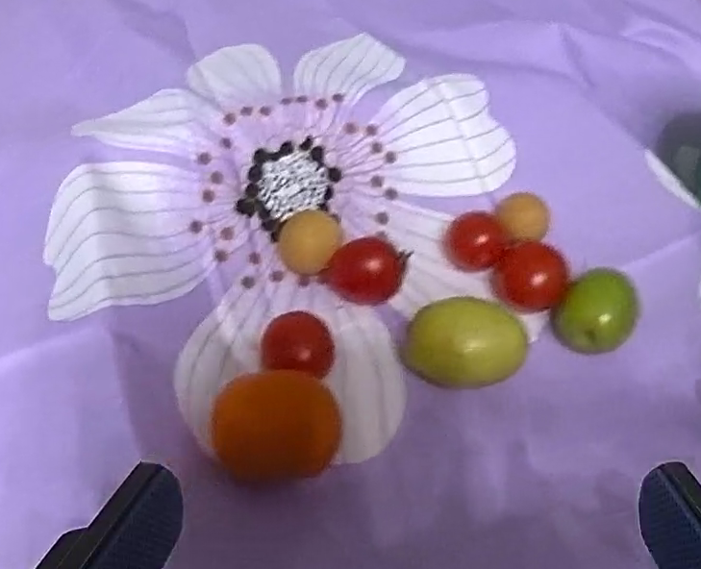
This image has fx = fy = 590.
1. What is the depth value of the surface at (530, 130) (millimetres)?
~301 millimetres
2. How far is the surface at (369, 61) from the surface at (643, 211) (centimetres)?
~17.1 centimetres
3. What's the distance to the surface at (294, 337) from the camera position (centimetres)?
~21.0 centimetres
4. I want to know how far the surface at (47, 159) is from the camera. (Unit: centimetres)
~24.8 centimetres
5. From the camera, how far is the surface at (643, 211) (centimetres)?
~26.9 centimetres
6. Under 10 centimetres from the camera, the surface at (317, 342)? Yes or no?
No
